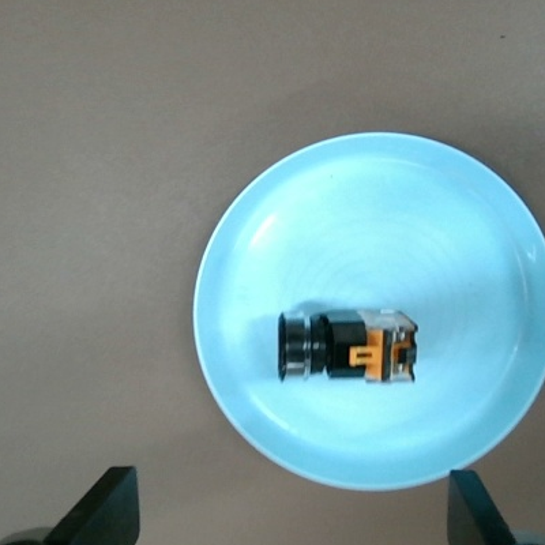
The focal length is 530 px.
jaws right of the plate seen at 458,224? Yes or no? No
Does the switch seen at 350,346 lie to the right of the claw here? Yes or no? Yes
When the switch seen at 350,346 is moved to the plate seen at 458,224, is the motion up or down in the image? Up
